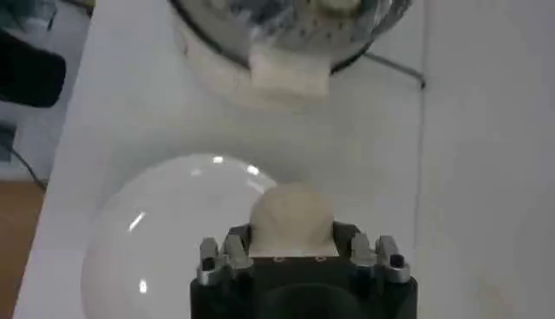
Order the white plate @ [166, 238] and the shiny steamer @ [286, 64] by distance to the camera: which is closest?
The shiny steamer is closer.
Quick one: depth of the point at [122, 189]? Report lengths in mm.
That's 380 mm.
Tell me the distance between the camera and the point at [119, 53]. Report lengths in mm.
Approximately 426 mm.
